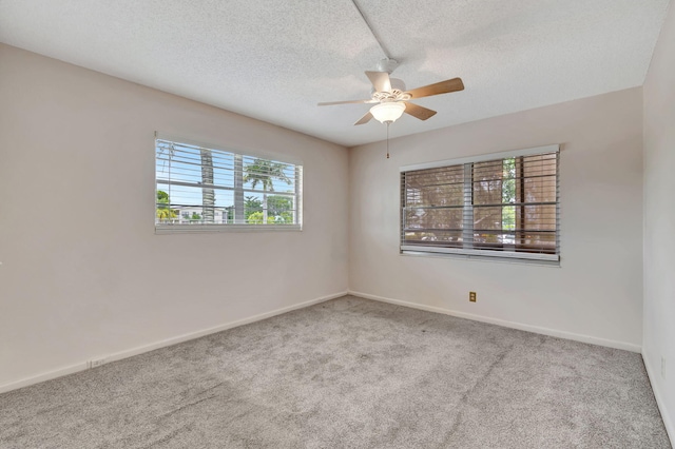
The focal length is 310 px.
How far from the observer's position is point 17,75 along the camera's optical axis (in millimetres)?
2271

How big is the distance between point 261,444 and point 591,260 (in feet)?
11.0

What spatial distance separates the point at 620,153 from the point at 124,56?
435 centimetres

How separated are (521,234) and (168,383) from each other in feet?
12.2

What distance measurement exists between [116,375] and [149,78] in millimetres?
2479

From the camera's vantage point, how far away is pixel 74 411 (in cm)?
201

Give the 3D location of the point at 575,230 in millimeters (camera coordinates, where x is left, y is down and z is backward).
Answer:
(-2410, 59, -3170)

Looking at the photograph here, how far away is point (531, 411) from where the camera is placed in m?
2.00

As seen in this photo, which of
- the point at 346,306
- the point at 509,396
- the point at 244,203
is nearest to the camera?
the point at 509,396

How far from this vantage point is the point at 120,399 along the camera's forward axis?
6.98 ft

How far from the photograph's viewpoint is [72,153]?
8.23 feet

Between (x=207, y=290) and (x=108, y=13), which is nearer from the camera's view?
(x=108, y=13)

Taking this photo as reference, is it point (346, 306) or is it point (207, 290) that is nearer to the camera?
point (207, 290)

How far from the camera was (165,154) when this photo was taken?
3.06 meters

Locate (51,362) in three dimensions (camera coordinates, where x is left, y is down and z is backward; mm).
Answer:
(2206, 1060, -2410)

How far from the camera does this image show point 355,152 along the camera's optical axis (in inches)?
200

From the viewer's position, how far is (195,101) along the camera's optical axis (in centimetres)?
325

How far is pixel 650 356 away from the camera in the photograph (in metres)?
2.44

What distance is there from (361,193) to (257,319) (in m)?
2.46

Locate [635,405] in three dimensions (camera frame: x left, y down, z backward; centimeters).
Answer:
(-196, 119, -206)

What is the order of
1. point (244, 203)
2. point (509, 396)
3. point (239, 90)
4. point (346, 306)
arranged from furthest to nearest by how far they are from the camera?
point (346, 306)
point (244, 203)
point (239, 90)
point (509, 396)

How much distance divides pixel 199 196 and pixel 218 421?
86.4 inches

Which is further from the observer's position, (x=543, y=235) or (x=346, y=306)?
(x=346, y=306)
